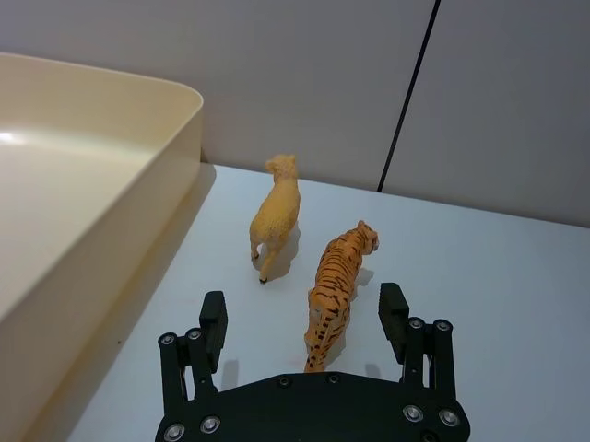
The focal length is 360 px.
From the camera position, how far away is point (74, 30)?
341mm

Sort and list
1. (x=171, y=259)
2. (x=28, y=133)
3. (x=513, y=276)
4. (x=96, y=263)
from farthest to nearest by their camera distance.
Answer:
(x=28, y=133) > (x=513, y=276) > (x=171, y=259) > (x=96, y=263)

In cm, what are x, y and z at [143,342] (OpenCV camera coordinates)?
(-9.8, 7.8, 23.1)

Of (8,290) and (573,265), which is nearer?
(8,290)

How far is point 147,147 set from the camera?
380mm

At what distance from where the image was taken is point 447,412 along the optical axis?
0.103 meters

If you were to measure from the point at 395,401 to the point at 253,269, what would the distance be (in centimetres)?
19.5

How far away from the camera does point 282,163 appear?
293 mm

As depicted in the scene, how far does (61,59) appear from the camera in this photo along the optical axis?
0.357 m

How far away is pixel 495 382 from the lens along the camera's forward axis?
0.249 m

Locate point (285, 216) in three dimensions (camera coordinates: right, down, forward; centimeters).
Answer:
(-0.8, -0.3, 25.6)

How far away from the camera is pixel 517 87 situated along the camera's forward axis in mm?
342

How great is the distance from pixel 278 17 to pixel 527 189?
0.324 metres

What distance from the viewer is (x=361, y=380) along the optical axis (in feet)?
0.373

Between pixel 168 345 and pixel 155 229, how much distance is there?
14.6cm

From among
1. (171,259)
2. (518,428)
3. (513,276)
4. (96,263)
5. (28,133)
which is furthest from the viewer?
(28,133)

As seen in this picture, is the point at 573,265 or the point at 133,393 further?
the point at 573,265

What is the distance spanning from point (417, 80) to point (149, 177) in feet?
0.852

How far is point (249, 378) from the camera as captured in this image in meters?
0.224

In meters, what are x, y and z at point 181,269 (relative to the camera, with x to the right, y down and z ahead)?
(-0.089, 0.037, 0.278)

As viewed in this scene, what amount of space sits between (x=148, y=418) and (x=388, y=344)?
16.1cm

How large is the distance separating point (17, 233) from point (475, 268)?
389 mm

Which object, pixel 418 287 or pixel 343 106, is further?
pixel 343 106
